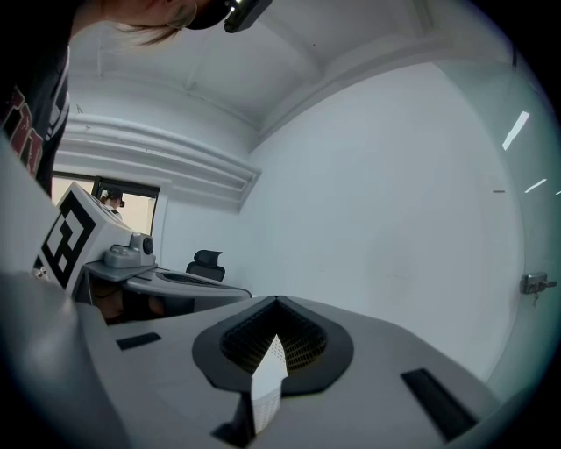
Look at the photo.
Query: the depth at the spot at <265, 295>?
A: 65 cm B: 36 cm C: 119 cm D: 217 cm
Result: C
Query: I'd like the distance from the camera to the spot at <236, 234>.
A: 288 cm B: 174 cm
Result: B
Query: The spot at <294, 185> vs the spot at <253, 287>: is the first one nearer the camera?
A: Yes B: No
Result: A
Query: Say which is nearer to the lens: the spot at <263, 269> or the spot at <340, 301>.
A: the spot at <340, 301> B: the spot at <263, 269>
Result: A
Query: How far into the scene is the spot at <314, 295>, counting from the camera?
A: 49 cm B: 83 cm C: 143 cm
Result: B
